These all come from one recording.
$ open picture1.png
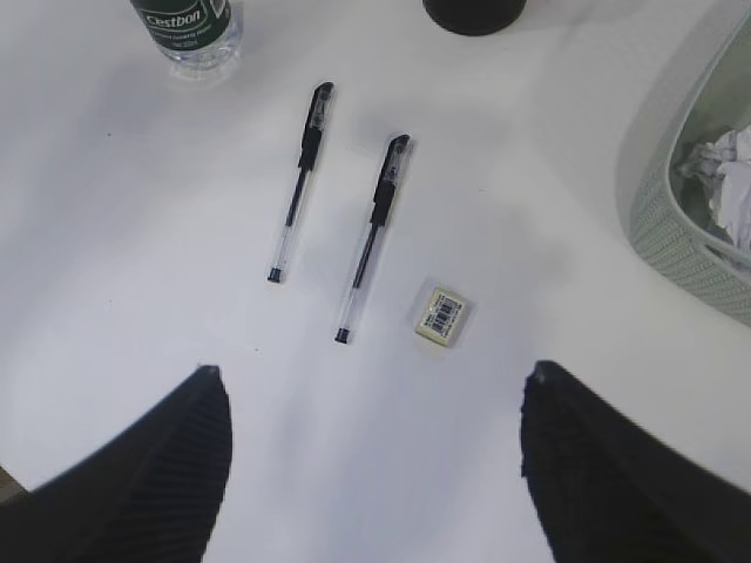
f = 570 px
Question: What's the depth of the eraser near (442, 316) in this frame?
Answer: The eraser near (442, 316) sits about 36.0 centimetres away.

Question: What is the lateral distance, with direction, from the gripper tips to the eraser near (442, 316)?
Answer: Maybe 4.8 centimetres right.

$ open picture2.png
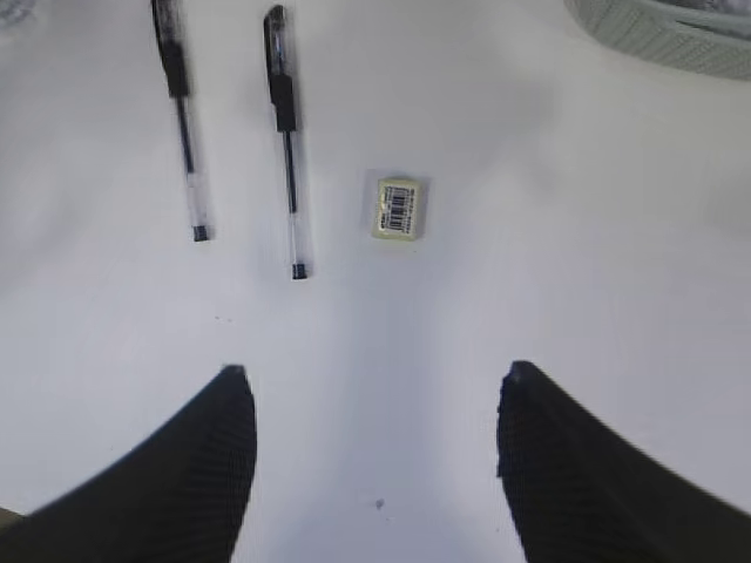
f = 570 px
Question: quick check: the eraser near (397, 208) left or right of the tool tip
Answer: Easy: right.

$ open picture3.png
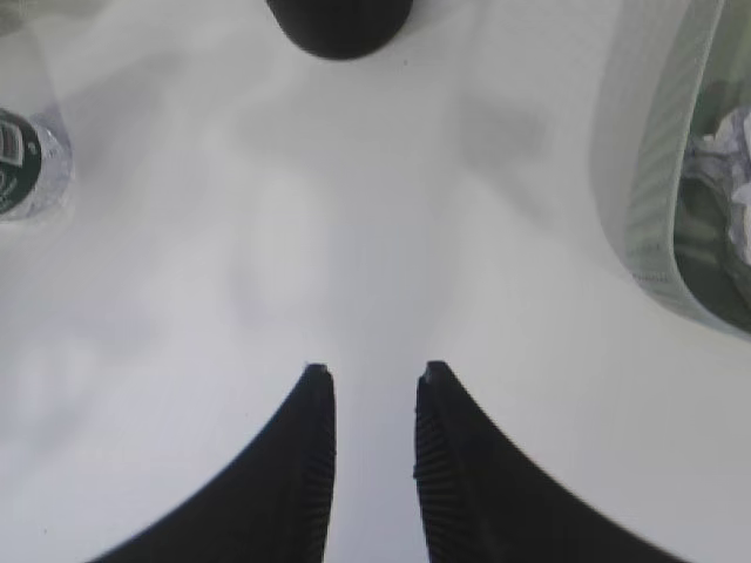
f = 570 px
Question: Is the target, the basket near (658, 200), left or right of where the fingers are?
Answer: Right, that's it.

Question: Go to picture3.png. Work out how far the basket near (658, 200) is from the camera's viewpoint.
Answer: It's 22.5 centimetres away.

